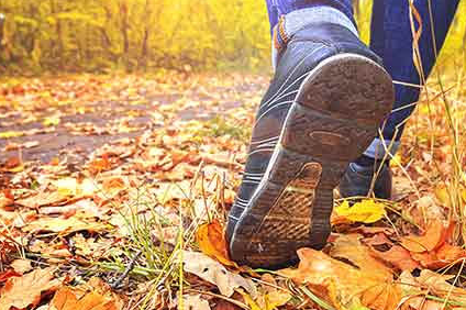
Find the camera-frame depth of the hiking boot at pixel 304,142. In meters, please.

0.466

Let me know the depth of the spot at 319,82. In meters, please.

0.442

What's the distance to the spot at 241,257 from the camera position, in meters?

0.521

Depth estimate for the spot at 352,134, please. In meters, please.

0.477

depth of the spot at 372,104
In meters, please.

0.464

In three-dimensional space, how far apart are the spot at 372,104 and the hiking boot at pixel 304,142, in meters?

0.070

